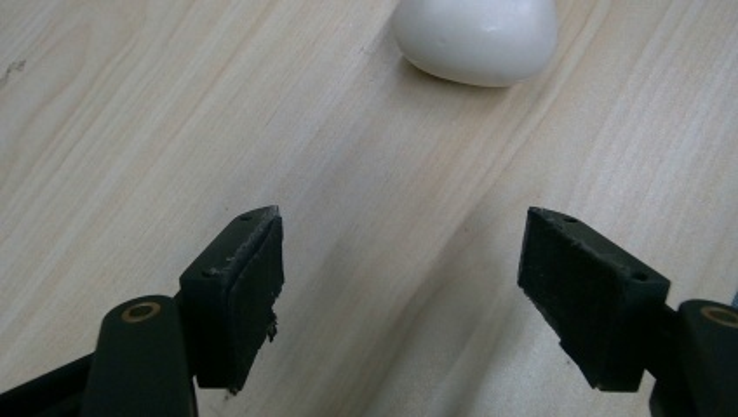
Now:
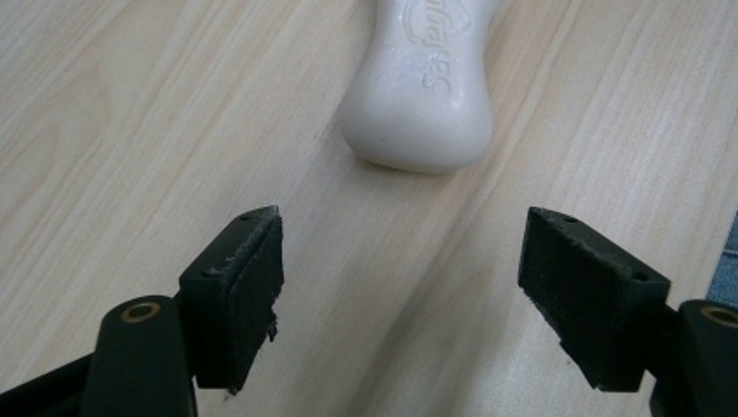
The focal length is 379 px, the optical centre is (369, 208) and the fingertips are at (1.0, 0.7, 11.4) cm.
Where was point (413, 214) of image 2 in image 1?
[461, 132]
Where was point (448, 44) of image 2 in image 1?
out of view
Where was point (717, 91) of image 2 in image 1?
out of view
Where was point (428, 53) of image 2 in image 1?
out of view
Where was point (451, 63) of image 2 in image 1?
out of view
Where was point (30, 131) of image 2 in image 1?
[61, 27]
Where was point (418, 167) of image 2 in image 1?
[475, 75]
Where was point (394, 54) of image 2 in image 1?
out of view
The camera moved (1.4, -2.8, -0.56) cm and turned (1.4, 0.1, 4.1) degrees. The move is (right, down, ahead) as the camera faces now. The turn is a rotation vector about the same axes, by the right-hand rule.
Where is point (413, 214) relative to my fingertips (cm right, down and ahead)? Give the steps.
Match in image 1: (461, 132)
Lens distortion: small
Without the rotation = (461, 132) rotated by (-1.4, -0.1, -4.1) degrees = (455, 135)
Parallax in y = 135 − 214 = -79 px
Pixels from centre = 135 − 208 = -73 px
Depth = (focal length × move down − pixels from centre × move ahead) ÷ parallax = (379 × (-2.8) − (-73) × (-0.56)) ÷ (-79) = (-1061.2 − 40.88) ÷ (-79) = -1102.08 ÷ (-79) = 14.0 cm
Right of the camera = (x − centre x) × depth ÷ focal length = (413 − 369) × 14.0 ÷ 379 = 1.6 cm
Down from the camera = (y − centre y) × depth ÷ focal length = (214 − 208) × 14.0 ÷ 379 = 0.2 cm
From the fingertips = (right, down, depth) − fingertips = (1.6, 0.2, 14.0) − (1.0, 0.7, 11.4) = (0.6, -0.5, 2.6) cm
Between the fingers? no
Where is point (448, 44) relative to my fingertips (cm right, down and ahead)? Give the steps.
Match in image 1: out of view, so can't triangulate
Estimated depth ≈ 12.2 cm
Right of the camera = (x − centre x) × depth ÷ focal length = (448 − 369) × 12.2 ÷ 379 = 2.5 cm
Down from the camera = (y − centre y) × depth ÷ focal length = (44 − 208) × 12.2 ÷ 379 = -5.3 cm
From the fingertips = (right, down, depth) − fingertips = (2.5, -5.3, 12.2) − (1.0, 0.7, 11.4) = (1.5, -6.0, 0.8) cm
Between the fingers? no
